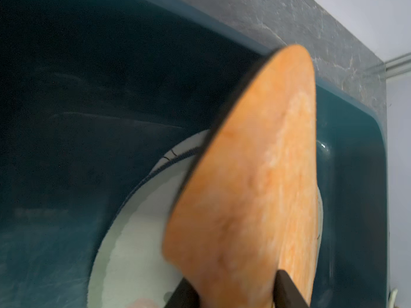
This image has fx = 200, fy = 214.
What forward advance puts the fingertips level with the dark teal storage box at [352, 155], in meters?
0.169 m

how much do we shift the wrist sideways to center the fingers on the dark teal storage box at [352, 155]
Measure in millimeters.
right: 156 mm

